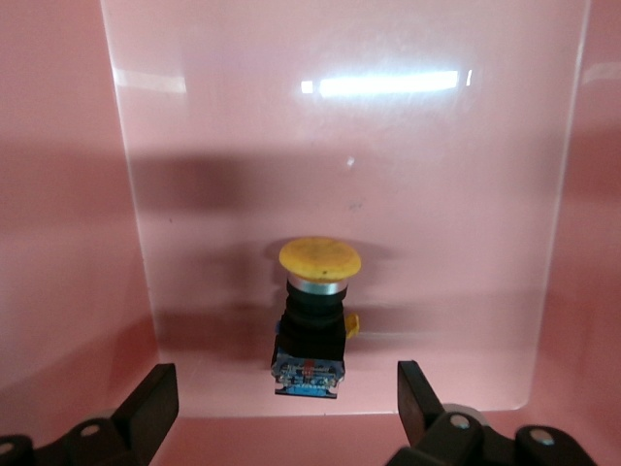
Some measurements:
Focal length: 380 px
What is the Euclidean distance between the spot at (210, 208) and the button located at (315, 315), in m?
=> Around 0.077 meters.
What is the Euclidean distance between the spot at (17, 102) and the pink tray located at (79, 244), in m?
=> Around 0.057 meters.
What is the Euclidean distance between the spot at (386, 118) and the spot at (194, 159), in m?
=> Around 0.097 meters.
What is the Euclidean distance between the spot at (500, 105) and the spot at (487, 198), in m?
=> Around 0.045 meters.
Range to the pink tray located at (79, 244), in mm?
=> Around 158 millimeters.
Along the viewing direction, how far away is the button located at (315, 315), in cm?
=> Around 18.3 centimeters.
